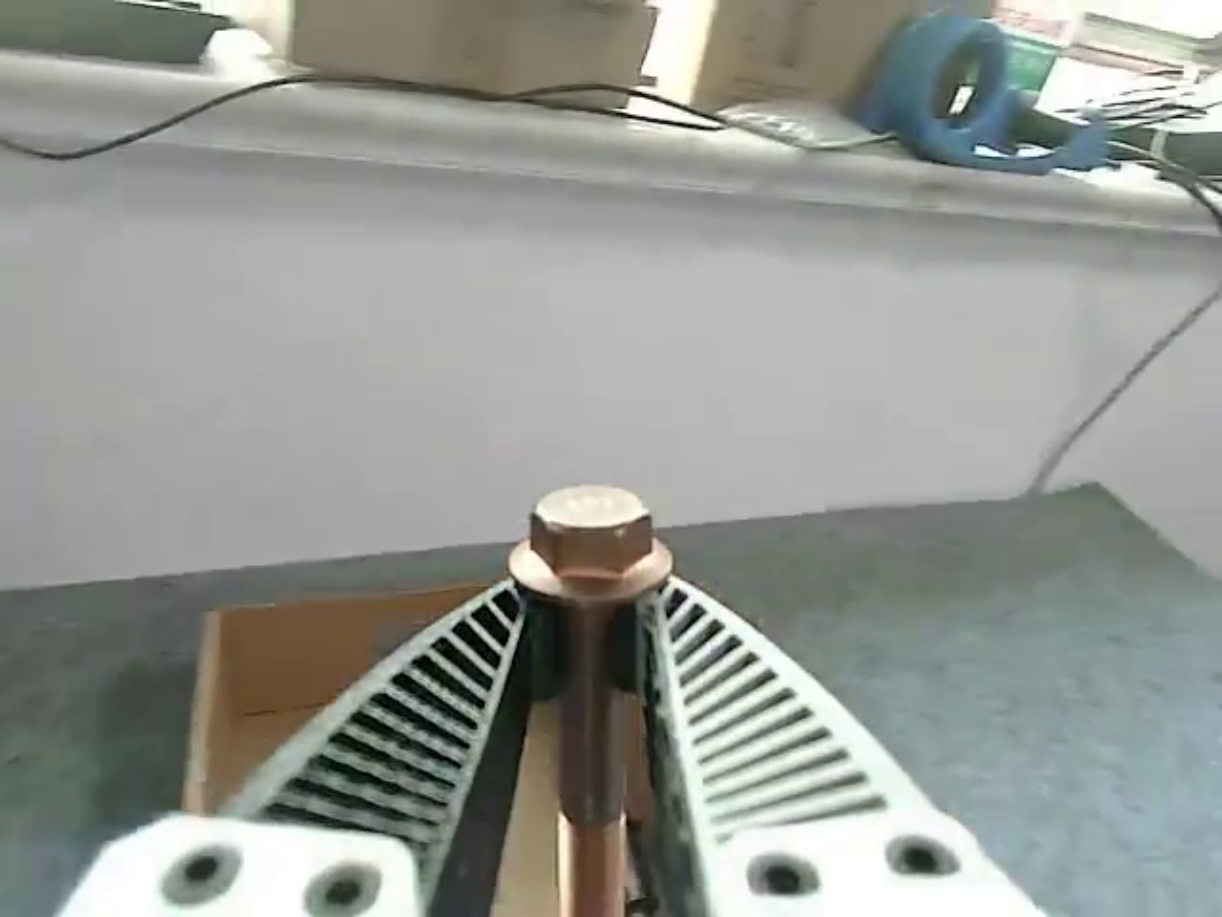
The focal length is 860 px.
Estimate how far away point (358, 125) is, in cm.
35.6
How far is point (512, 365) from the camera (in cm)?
47.3
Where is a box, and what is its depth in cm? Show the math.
Location: (493, 46)
Endpoints: (273, 45), (646, 45)
Size in pixels = 646 - 273 = 373 px
True size ≈ 17.1 cm
Depth = focal length · true size / size in pixels = 860 · 17.1 / 373 = 39.4 cm
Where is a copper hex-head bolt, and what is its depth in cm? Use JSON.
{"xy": [592, 554], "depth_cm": 11.3}
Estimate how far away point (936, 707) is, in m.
0.497
